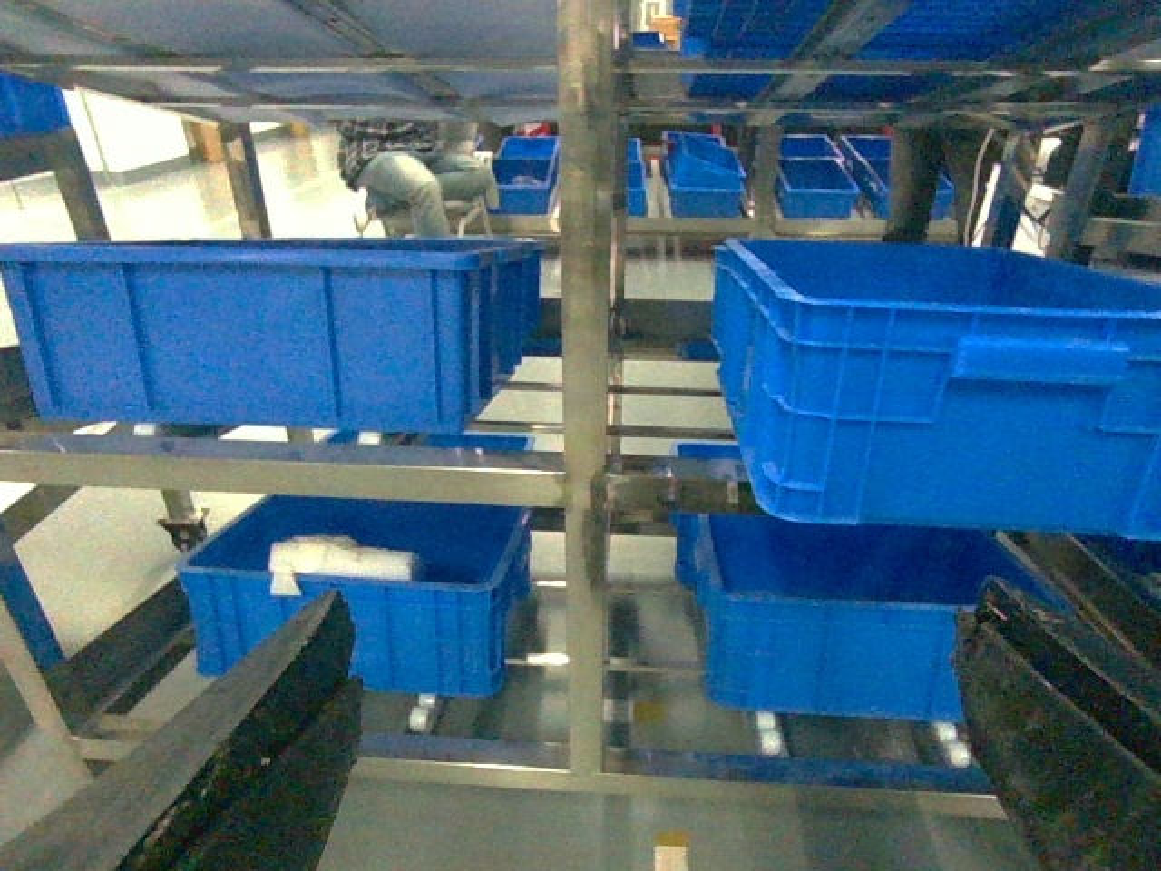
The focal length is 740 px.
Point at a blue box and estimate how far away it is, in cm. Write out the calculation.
Location: (429, 636)
Edge pixels: (184, 584), (510, 603)
Apparent span = sqrt((510 - 184)^2 + (603 - 584)^2) = 327 px
Physical span ≈ 41.3 cm
Distance = focal length * physical span / apparent span = 740 * 41.3 / 327 = 93.5 cm
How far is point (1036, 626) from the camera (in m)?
0.09
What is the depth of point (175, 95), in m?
0.98
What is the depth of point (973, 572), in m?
1.08
